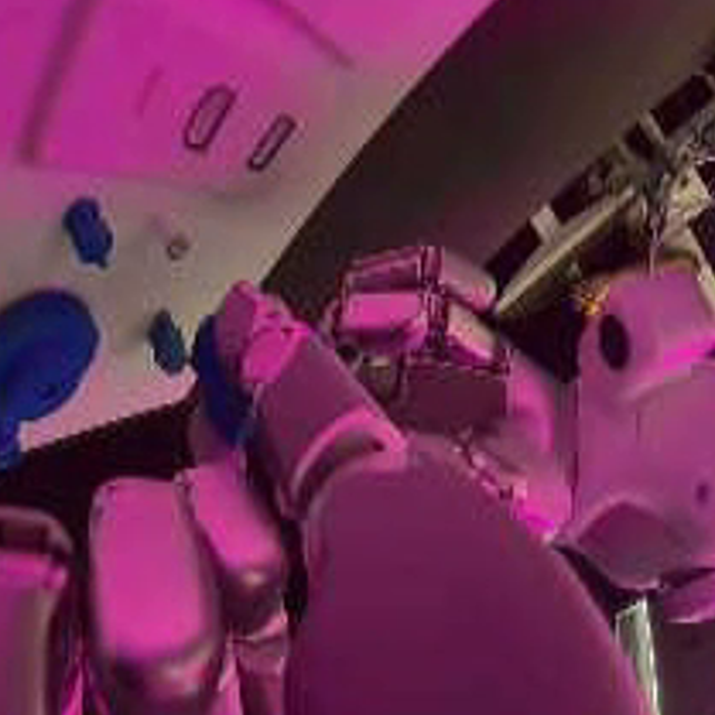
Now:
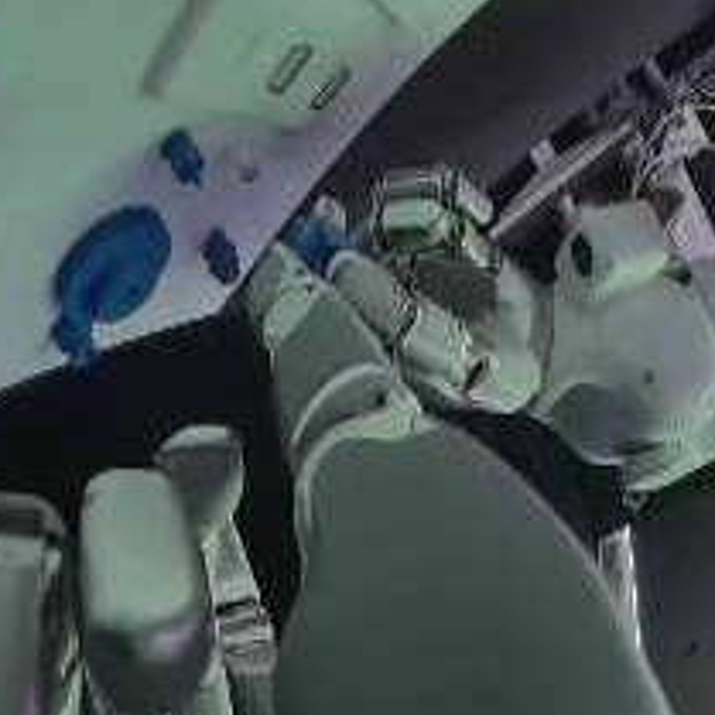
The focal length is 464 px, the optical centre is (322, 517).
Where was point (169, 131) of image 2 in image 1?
[71, 201]
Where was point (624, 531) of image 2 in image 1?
[641, 605]
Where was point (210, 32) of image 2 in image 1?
[86, 75]
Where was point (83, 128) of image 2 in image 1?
out of view
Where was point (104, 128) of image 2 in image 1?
out of view
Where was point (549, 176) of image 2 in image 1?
[552, 247]
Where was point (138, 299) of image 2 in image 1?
[64, 394]
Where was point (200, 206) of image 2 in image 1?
[125, 290]
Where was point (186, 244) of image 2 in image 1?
[116, 332]
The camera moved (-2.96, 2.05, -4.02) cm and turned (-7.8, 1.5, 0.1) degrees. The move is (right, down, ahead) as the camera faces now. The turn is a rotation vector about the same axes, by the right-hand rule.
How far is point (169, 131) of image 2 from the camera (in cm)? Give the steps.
In image 1: (71, 201)
Lens distortion: too large to triangulate
Depth ≈ 16.1 cm
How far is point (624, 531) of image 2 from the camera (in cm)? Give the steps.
In image 1: (641, 605)
Lens distortion: too large to triangulate
Depth ≈ 256.9 cm
